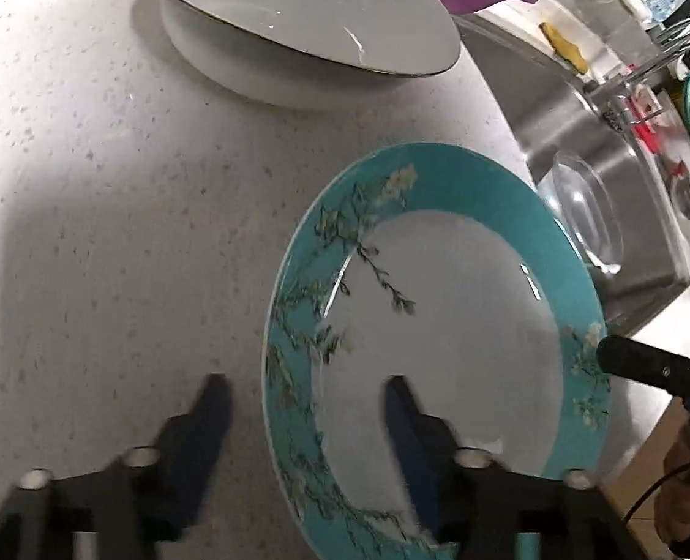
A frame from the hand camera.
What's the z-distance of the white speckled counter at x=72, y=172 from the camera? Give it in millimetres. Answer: roughly 106 mm
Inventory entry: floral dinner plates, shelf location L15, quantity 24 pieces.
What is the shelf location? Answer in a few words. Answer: Shelf L15
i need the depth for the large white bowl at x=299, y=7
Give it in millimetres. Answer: roughly 185 mm
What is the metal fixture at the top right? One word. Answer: Sink
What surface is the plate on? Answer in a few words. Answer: A speckled white countertop
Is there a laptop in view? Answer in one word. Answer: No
